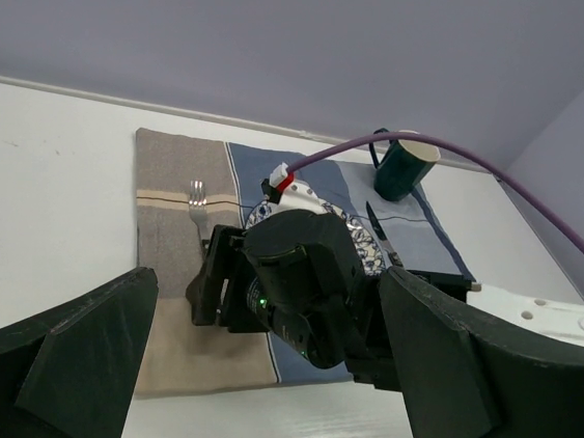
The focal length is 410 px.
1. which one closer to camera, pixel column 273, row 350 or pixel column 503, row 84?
Pixel column 273, row 350.
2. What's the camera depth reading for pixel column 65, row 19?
Approximately 591 mm.
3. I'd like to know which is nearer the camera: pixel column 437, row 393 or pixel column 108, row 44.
Pixel column 437, row 393.
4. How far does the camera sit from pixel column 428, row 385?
Approximately 102 mm.
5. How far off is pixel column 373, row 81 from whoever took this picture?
Approximately 772 mm.
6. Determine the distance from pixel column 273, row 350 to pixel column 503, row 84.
Approximately 722 mm.
